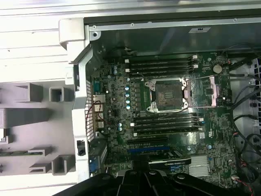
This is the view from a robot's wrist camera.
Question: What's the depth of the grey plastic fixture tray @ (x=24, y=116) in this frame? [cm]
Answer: 27.9 centimeters

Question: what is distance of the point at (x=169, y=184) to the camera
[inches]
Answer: 3.9 inches

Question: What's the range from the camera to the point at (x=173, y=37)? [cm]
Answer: 26.5 centimeters

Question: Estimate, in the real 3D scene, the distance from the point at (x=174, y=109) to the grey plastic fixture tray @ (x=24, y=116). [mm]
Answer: 293 millimeters

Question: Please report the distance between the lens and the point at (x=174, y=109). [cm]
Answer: 35.7 centimeters

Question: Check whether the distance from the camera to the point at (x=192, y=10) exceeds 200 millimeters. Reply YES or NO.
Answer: YES

